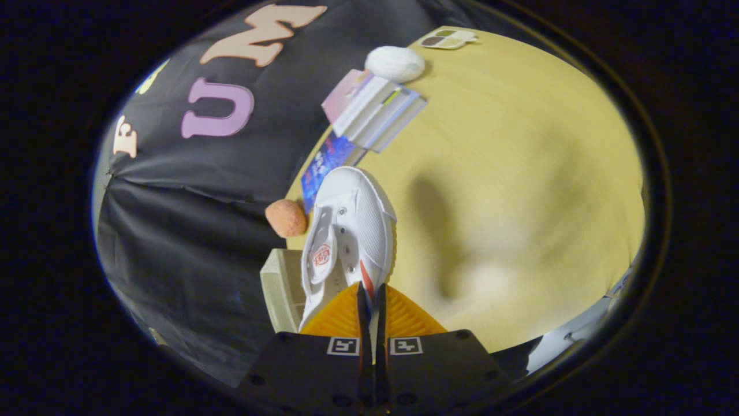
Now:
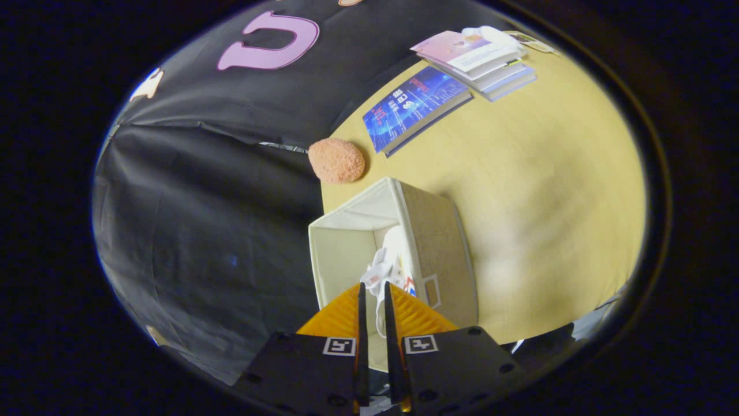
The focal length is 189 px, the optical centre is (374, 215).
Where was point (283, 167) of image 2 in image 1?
[257, 220]
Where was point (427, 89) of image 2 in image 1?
[333, 151]
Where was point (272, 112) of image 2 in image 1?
[239, 175]
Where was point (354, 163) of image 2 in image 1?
[294, 223]
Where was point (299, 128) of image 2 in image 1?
[262, 188]
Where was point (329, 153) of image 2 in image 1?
[277, 216]
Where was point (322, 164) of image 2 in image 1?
[274, 225]
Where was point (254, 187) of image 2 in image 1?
[235, 239]
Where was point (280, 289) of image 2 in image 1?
[265, 319]
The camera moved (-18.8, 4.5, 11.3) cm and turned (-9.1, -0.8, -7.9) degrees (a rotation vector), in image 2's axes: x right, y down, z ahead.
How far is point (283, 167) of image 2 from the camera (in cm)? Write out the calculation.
Same point in image 1: (257, 220)
Lens distortion: too large to triangulate
Estimated depth ≈ 69.6 cm
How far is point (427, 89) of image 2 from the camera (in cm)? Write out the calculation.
Same point in image 1: (333, 151)
Lens distortion: too large to triangulate
Estimated depth ≈ 31.8 cm
